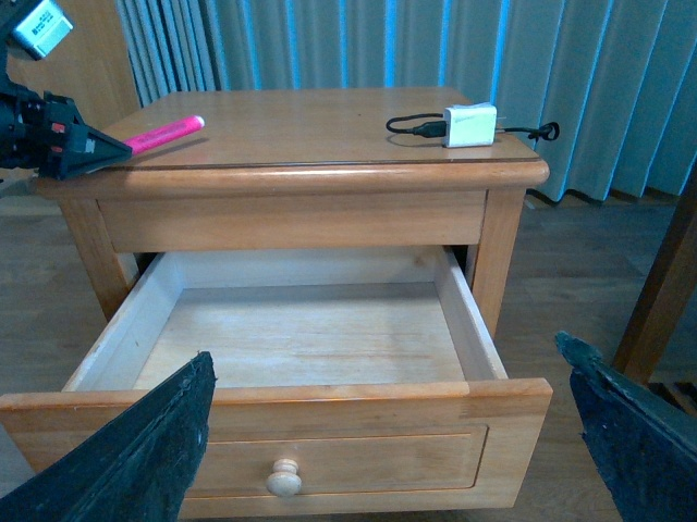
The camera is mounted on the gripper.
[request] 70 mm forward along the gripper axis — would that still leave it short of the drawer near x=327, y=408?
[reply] yes
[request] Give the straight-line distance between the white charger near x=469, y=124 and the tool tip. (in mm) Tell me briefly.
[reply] Something like 376 mm.
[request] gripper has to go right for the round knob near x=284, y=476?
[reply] no
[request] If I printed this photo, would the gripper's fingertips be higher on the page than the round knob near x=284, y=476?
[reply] Yes.
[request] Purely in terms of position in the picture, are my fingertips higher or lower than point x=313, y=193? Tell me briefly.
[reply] The fingertips are lower in the picture.
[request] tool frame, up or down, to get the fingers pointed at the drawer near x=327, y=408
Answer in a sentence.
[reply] Shift down.
